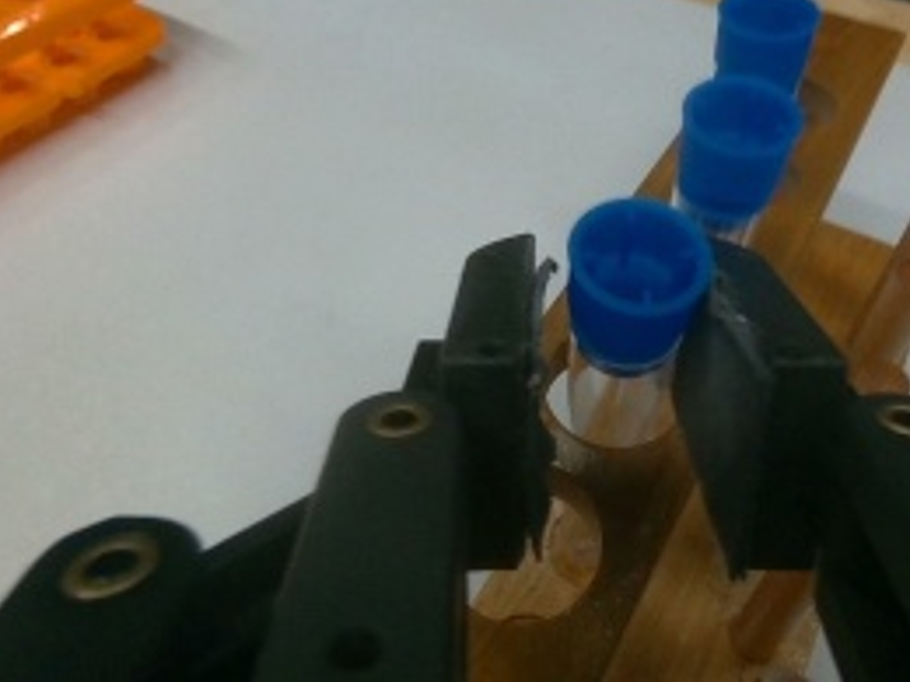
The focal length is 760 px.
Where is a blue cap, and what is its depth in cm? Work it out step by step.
Location: (635, 246)
Opposite edges: (640, 201), (640, 368)
Size in the image = 368 − 201 = 167 px
Actual size ≈ 1.9 cm
Depth = focal length × actual size / size in the image = 760 × 1.9 / 167 = 8.6 cm
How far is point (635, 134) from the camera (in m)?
0.304
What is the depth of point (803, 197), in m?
0.154
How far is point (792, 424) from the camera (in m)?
0.070
